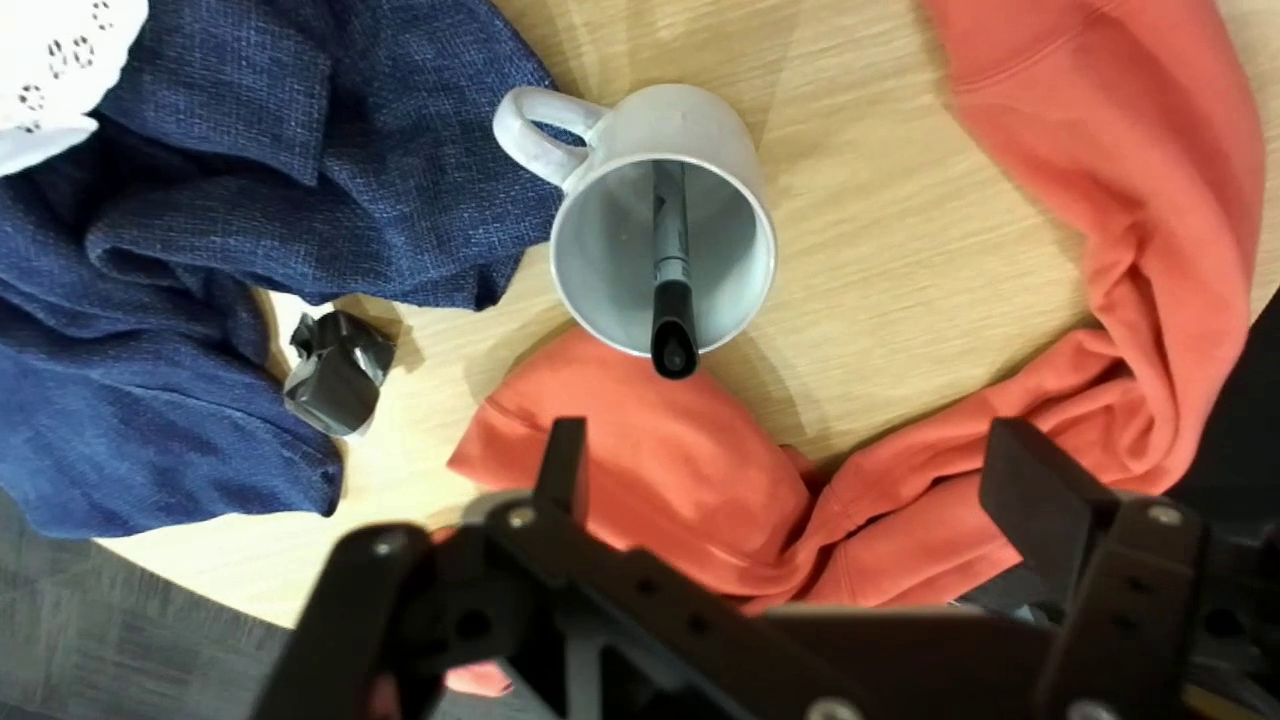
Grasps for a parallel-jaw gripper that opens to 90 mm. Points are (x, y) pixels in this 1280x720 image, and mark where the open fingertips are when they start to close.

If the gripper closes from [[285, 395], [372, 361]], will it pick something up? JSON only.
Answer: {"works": true}

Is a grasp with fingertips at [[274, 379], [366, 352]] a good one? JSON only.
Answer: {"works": true}

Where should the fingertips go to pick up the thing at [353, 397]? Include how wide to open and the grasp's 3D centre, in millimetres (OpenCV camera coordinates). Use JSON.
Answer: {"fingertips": [[275, 343], [380, 437]], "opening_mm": 83, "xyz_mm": [-192, 18, 445]}

